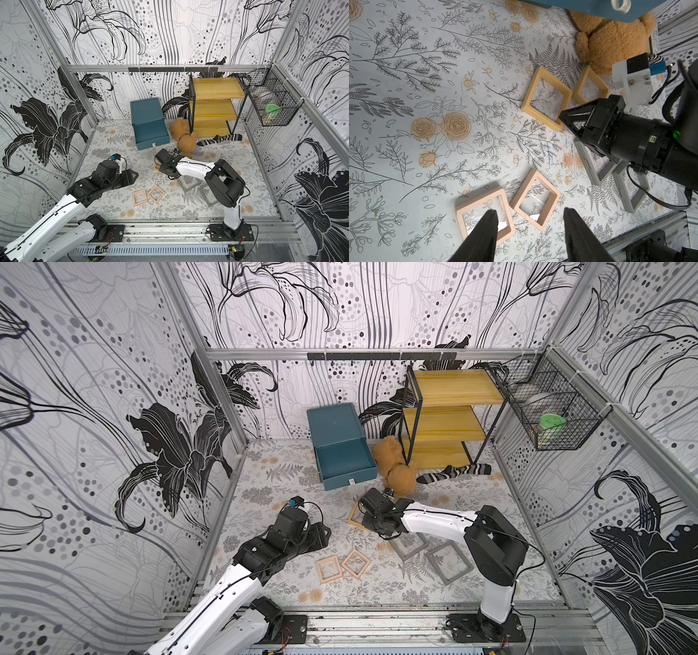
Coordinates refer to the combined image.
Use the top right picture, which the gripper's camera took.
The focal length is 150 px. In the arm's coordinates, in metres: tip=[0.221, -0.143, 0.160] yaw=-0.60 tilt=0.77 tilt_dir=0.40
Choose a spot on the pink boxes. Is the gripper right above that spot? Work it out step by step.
Pink boxes: pixel (479, 199)
Where the gripper would land: (481, 180)
Error right in the image: about -0.005 m
Error up in the image: about -0.023 m
Image right, in the arm's axes = (cos(yaw), sin(yaw)) = (cos(-0.60), sin(-0.60)) = (0.825, -0.565)
Image up, in the arm's axes = (-sin(yaw), cos(yaw)) = (0.565, 0.825)
Move = error right * image right + error up * image up = -0.005 * (0.825, -0.565) + (-0.023) * (0.565, 0.825) = (-0.017, -0.016) m
Goal = tip + move = (0.221, -0.143) + (-0.017, -0.016) = (0.204, -0.159) m
Length of the move = sqrt((-0.017)^2 + (-0.016)^2) = 0.023 m
Lined up (within 0.02 m)? 0.023 >= 0.02, so no
